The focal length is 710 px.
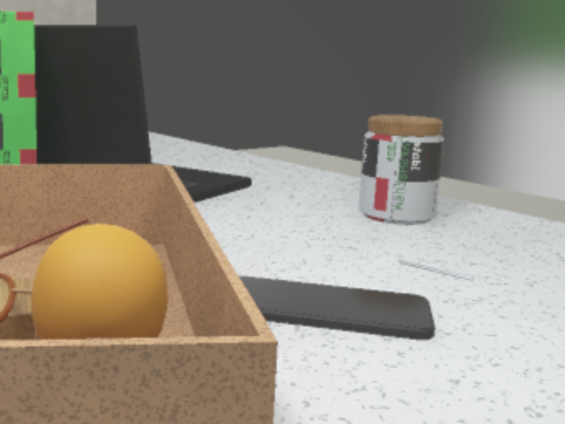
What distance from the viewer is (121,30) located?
26.59 inches

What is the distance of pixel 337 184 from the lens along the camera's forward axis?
97.0 cm

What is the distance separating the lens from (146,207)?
0.62m

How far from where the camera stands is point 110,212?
2.013ft
